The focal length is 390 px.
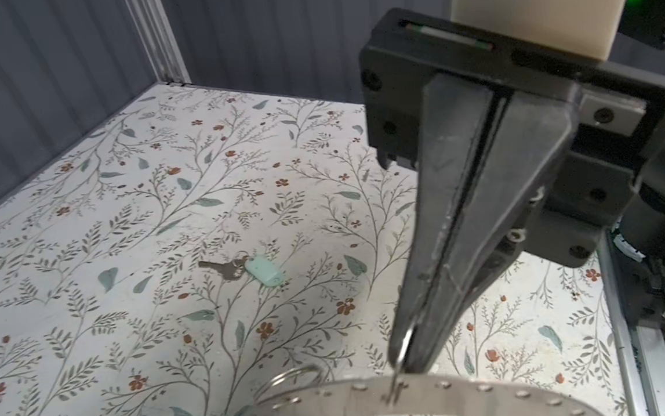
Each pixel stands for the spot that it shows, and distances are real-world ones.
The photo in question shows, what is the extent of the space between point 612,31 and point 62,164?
2.178ft

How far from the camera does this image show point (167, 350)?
367mm

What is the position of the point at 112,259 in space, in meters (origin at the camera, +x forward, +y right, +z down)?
(0.462, -0.229, 0.055)

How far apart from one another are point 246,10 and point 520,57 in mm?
681

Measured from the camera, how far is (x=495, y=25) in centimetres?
13.1

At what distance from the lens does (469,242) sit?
9.9 cm

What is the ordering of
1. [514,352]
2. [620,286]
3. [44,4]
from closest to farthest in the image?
[514,352] → [620,286] → [44,4]

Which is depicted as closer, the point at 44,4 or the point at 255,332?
the point at 255,332

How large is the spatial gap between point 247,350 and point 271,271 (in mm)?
83

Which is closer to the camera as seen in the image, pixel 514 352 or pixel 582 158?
pixel 582 158

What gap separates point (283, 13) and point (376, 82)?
0.620 metres

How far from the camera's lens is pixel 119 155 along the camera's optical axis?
0.617 metres

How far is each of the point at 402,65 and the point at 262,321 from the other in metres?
0.297

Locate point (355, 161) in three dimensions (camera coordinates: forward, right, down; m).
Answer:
(0.546, 0.035, -0.057)

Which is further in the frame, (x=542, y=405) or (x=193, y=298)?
(x=193, y=298)

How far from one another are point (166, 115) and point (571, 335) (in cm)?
64.6

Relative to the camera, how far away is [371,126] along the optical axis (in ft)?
0.545

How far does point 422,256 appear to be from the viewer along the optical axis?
0.102 meters

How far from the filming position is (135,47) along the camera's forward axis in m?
0.782

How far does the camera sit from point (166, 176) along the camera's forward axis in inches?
22.31

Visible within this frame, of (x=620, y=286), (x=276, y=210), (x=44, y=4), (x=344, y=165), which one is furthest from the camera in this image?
(x=44, y=4)

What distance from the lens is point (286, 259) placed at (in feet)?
1.407

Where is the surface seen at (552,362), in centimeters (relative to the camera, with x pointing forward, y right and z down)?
(29.7, 18.9, 12.3)
